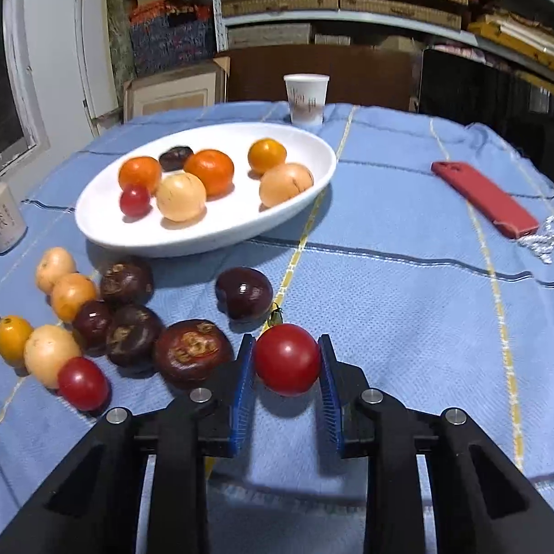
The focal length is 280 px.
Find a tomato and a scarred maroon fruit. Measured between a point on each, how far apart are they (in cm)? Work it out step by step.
Tomato: at (288, 359), depth ≈ 10.7 cm
Scarred maroon fruit: at (194, 349), depth ≈ 12.7 cm
Gap in the image plane ≈ 4.5 cm
Depth gap = 12.7 − 10.7 = 2.0 cm
Straight-line distance = √(gap in the image plane² + depth gap²) = √(4.5² + 2.0²) = 4.9 cm
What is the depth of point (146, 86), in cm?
112.2
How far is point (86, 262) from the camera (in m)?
0.207
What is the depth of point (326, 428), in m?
0.118
